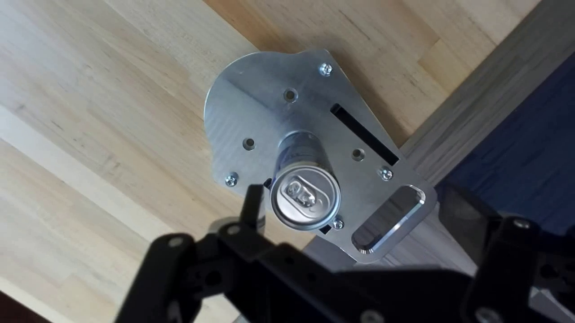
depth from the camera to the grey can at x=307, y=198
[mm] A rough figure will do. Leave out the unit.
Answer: 241
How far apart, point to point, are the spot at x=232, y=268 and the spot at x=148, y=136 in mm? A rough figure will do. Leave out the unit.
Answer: 299
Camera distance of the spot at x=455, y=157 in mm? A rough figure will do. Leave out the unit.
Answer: 1085
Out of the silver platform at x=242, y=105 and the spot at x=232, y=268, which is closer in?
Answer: spot at x=232, y=268
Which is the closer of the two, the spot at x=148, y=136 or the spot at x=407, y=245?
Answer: spot at x=148, y=136
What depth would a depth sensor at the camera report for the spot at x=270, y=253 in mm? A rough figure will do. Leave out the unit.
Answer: 96
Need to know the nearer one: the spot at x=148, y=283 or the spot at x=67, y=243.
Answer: spot at x=148, y=283
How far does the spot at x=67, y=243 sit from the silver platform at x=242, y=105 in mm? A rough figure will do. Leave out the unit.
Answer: 285
